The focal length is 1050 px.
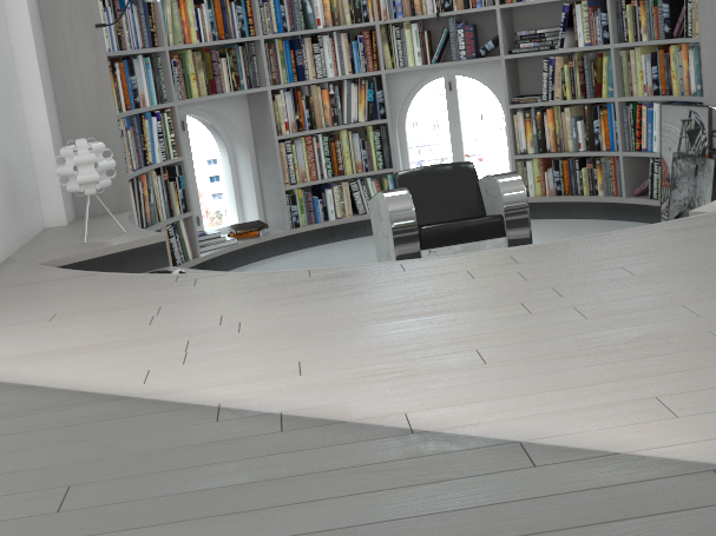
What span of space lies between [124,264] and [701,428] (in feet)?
12.0

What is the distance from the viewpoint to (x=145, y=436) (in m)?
2.47

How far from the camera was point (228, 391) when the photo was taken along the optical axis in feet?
8.91

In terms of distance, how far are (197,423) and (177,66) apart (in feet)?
17.0

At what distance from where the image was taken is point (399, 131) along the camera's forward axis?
8.69 m

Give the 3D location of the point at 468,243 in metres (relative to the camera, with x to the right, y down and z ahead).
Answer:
(0.64, -0.14, 6.02)

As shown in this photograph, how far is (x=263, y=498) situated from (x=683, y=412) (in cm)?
89

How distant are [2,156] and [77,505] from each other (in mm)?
3673

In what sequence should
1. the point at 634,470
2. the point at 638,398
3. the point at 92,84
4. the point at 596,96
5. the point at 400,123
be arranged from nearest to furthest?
the point at 634,470 → the point at 638,398 → the point at 92,84 → the point at 596,96 → the point at 400,123

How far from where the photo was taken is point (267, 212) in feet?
27.1

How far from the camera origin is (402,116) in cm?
866

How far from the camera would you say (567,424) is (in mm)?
2211

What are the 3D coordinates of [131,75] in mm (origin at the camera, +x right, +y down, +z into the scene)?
(-1481, -1257, 6794)

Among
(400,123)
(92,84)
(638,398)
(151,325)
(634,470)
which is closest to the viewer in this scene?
(634,470)

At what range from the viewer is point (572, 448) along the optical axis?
2089 millimetres

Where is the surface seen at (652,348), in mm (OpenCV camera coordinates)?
(737, 200, 2623)

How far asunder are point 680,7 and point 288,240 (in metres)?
3.29

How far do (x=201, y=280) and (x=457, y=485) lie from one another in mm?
2289

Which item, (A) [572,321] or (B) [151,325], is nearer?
(A) [572,321]

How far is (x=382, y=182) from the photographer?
843 cm

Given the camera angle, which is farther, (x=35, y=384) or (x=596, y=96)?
(x=596, y=96)

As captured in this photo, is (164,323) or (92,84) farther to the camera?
(92,84)

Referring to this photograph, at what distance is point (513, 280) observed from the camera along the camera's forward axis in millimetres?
3470
